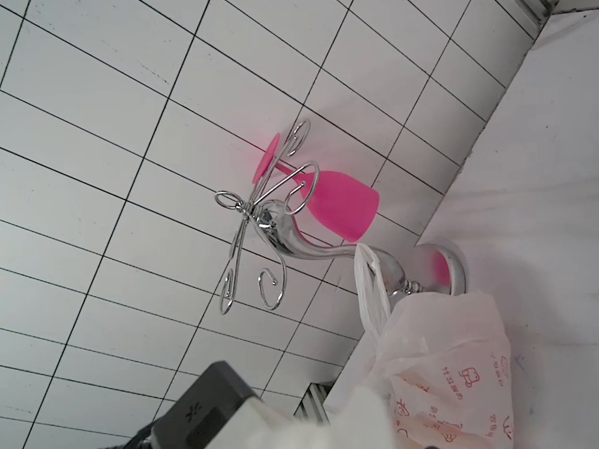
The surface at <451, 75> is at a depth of 24.5 inches.
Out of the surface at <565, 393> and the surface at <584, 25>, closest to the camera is the surface at <565, 393>.
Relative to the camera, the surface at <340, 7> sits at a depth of 21.4 inches.
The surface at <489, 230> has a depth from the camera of 21.5 inches.
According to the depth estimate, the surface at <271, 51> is 21.2 inches from the camera.
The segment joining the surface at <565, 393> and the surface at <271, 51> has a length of 20.0 inches.
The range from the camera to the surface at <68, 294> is 22.3 inches.
